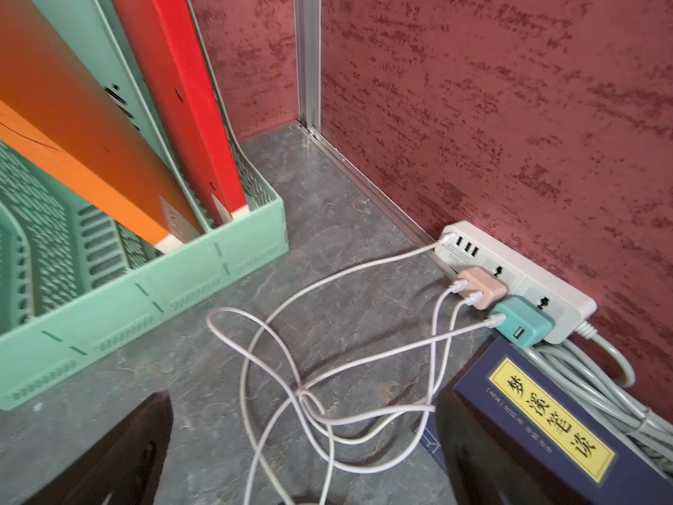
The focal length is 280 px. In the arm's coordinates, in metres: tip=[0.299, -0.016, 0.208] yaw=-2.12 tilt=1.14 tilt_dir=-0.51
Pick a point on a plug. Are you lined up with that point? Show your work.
Plug: at (528, 325)
Where the gripper would land if it went straight down: (319, 460)
Gap right in the picture ~ 0.203 m
Gap up in the picture ~ 0.098 m
Picture right, in the arm's axes = (cos(yaw), sin(yaw)) = (cos(-2.12), sin(-2.12)) = (-0.522, -0.853)
Picture up, in the arm's axes = (-sin(yaw), cos(yaw)) = (0.853, -0.522)
Move = gap right * picture right + gap up * picture up = 0.203 * (-0.522, -0.853) + 0.098 * (0.853, -0.522) = (-0.022, -0.224) m
Target = tip + move = (0.299, -0.016) + (-0.022, -0.224) = (0.277, -0.240) m
Distance to move = sqrt((-0.022)**2 + (-0.224)**2) = 0.225 m
Lined up (within 0.02 m)? 0.225 >= 0.02, so no
